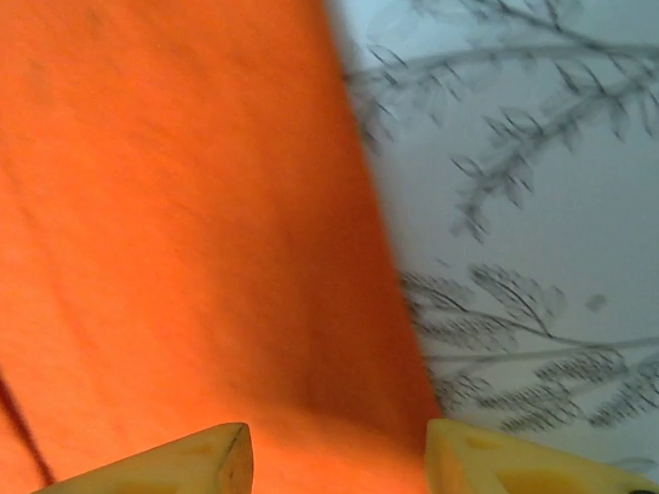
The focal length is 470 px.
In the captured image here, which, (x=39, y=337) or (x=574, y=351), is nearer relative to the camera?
(x=574, y=351)

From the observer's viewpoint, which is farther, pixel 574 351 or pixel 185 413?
pixel 185 413

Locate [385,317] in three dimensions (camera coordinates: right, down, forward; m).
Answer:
(0.011, 0.014, 0.095)

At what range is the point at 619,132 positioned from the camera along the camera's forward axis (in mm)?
74

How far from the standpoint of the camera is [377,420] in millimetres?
103

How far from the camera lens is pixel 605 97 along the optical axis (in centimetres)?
7.4

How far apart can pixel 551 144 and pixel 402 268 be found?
1.33 inches

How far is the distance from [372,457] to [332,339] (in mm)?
29

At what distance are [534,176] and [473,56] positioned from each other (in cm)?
2.3

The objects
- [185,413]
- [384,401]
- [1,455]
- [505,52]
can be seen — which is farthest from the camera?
[1,455]

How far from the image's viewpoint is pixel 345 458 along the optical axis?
0.108m

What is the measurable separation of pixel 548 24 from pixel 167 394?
11.6 centimetres

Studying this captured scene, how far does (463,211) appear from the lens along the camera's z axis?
0.085 meters

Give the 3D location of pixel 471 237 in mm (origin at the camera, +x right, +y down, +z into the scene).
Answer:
(26, -2, 86)

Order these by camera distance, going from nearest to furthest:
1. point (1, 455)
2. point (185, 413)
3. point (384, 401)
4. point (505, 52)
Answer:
point (505, 52), point (384, 401), point (185, 413), point (1, 455)

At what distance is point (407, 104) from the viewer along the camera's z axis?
3.33 inches

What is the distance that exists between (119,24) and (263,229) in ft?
0.171

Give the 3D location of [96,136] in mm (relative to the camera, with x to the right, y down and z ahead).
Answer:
(-54, -26, 110)

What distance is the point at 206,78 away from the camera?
0.097 meters

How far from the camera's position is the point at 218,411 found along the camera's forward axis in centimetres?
11.8

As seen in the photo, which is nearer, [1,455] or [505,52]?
[505,52]

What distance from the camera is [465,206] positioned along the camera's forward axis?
0.279 ft

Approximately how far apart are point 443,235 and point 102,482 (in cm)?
6.8
